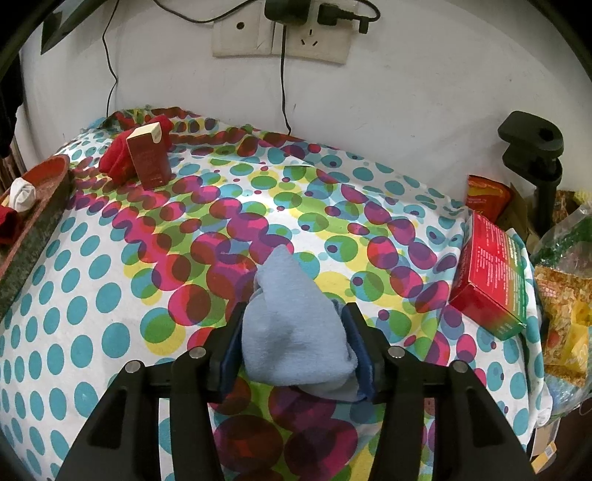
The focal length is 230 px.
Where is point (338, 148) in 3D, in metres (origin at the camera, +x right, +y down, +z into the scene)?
(0.053, -0.127, 0.259)

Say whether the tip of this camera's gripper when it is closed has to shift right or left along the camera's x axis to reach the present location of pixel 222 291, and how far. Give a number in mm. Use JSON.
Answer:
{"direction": "left", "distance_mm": 47}

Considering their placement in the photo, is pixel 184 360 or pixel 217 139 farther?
pixel 217 139

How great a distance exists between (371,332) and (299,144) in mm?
235

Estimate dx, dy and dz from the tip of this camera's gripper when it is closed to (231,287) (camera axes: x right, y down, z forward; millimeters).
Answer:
(-41, -14, 8)

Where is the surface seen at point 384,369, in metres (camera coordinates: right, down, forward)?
(0.031, 0.042, 0.069)

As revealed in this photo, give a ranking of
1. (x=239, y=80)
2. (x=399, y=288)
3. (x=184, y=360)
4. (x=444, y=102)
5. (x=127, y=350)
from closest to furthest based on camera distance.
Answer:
(x=184, y=360) → (x=127, y=350) → (x=399, y=288) → (x=444, y=102) → (x=239, y=80)

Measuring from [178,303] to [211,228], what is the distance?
65mm

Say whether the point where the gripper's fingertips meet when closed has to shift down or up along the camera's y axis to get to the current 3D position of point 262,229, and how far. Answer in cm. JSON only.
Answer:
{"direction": "up", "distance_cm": 5.3}

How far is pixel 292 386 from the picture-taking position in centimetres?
10.3

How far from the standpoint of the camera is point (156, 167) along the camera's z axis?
7.00 inches

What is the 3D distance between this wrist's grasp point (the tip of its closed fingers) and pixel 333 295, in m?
0.027

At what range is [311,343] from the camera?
79mm

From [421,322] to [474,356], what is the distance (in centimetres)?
6.3

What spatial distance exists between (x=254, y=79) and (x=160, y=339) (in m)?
0.288

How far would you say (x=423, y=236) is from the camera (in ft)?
0.604

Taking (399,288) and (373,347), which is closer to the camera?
(373,347)

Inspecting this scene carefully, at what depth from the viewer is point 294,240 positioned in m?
0.166

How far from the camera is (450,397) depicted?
0.050 m

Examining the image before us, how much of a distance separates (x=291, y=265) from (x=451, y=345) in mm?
129

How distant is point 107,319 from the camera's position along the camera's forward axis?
10.8 centimetres

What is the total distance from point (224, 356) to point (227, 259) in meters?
0.086

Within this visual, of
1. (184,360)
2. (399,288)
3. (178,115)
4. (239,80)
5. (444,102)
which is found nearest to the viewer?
(184,360)

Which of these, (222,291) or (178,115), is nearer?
(222,291)

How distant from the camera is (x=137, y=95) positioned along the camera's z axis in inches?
10.28

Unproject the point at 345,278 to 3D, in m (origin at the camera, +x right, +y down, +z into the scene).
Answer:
(0.034, 0.018, 0.150)

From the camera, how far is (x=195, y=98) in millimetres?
255
